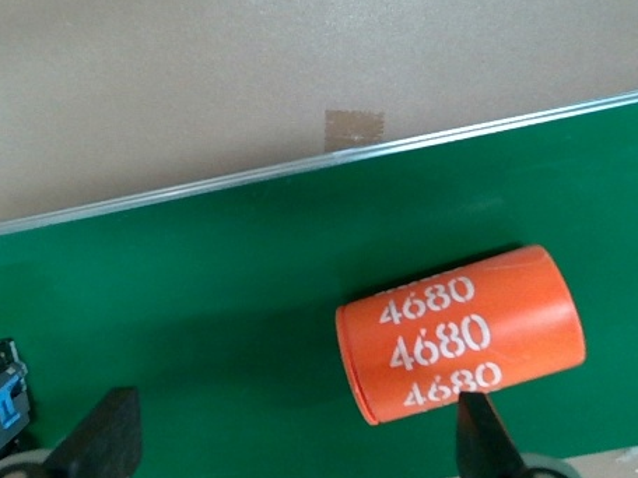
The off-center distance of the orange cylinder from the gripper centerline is 2.5 inches right.
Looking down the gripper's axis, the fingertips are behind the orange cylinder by 0.9 inches.
